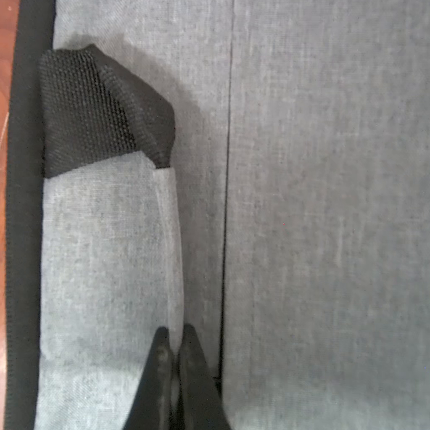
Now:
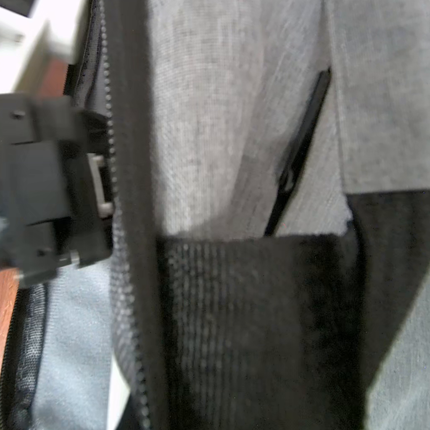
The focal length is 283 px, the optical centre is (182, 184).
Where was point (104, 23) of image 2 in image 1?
moved
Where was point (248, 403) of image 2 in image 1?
moved
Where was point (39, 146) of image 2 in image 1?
moved
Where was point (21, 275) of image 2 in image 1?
moved
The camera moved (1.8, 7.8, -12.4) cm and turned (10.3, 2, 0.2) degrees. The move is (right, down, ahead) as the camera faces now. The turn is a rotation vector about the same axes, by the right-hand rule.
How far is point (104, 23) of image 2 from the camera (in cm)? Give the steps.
Match in image 1: it moved, so can't triangulate
Estimated depth ~ 6.8 cm
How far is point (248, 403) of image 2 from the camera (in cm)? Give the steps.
Match in image 1: it moved, so can't triangulate
Estimated depth ~ 6.0 cm
